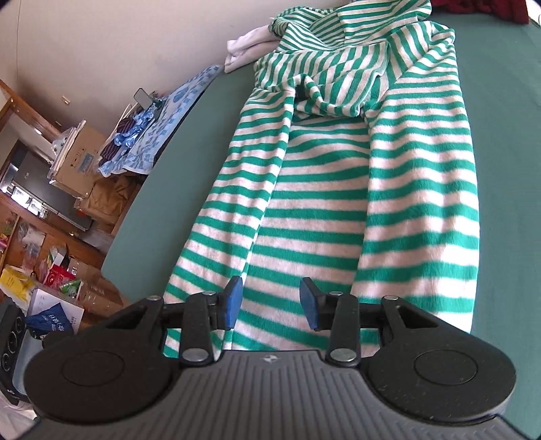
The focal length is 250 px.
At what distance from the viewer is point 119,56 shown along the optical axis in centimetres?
82.7

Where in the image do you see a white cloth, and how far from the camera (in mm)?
(246,47), 481 mm

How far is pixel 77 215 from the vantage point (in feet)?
9.716

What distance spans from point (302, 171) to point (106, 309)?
79.41 inches

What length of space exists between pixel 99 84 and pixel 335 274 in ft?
5.094

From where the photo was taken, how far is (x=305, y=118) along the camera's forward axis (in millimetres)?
260

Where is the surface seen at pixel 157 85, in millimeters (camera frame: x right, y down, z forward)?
(-535, -630, 981)

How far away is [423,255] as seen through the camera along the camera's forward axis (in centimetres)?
12.3

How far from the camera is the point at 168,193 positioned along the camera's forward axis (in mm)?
369

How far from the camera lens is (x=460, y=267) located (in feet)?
0.350

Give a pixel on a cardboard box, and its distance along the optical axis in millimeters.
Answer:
[80, 152], 1038 millimeters

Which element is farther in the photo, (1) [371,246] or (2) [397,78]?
(2) [397,78]

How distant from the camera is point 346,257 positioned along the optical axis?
163 mm

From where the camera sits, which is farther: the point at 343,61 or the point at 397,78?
the point at 343,61

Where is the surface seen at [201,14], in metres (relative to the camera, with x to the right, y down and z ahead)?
(-0.227, -0.677, 0.601)

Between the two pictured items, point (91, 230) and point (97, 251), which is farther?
point (91, 230)

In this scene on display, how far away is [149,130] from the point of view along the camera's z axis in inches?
28.60

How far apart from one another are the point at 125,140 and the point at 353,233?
36.82 inches

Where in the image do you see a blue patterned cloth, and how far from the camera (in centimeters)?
(168, 114), 69.3 centimeters

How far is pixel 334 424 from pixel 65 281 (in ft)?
7.292

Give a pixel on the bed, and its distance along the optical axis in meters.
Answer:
[189, 169], 0.366 meters

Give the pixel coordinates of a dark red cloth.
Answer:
[490, 8]
